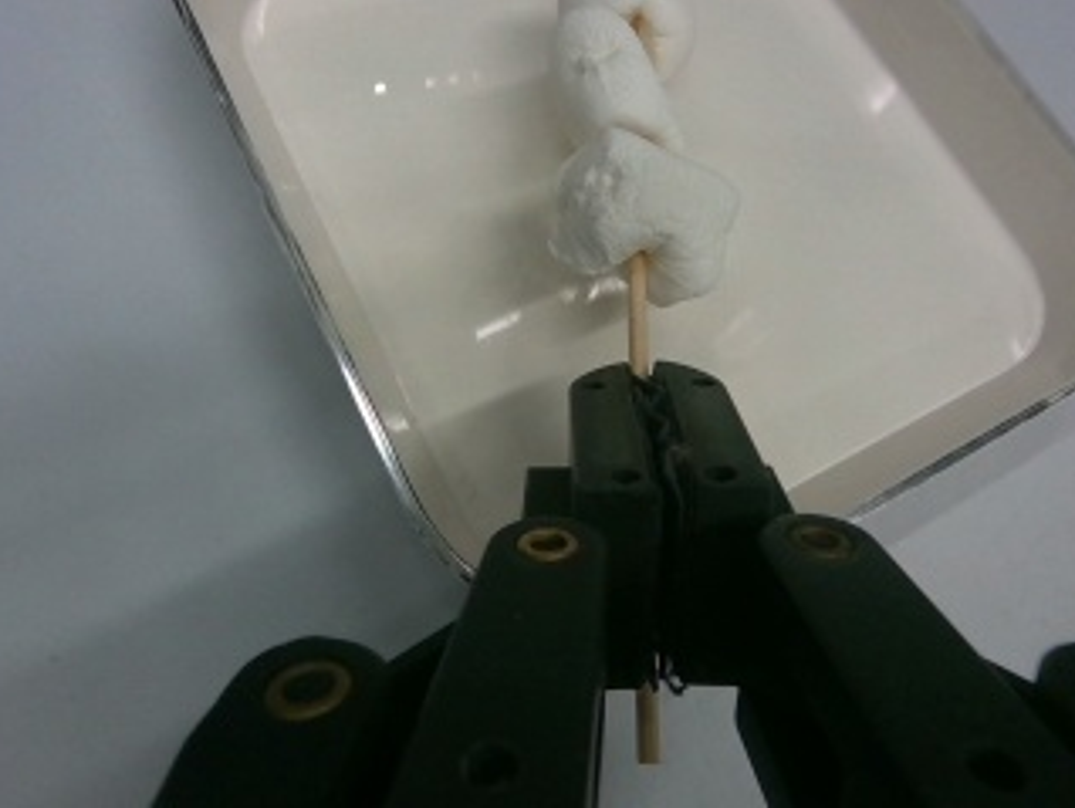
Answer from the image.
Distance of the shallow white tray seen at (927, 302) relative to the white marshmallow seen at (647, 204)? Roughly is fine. 9 centimetres
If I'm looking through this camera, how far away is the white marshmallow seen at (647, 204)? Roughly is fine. 9 centimetres
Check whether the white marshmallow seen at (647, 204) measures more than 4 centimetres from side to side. No
